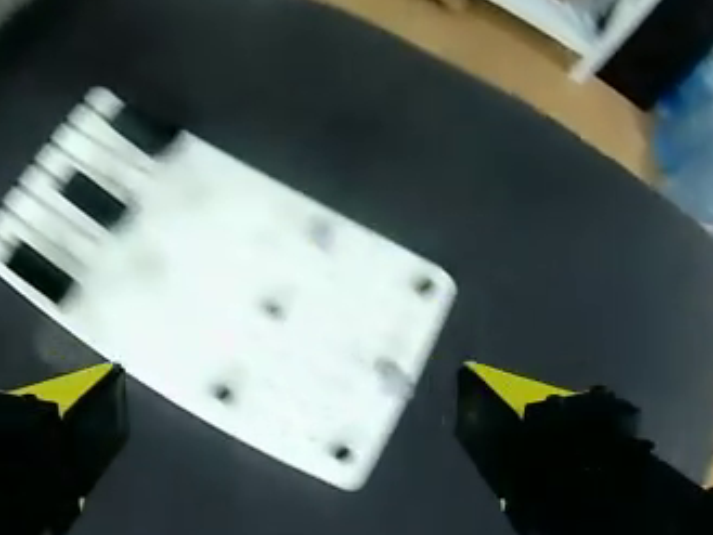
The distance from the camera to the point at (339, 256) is 0.299 metres.
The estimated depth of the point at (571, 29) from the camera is 1.358 metres.
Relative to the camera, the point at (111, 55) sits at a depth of 0.307 metres.
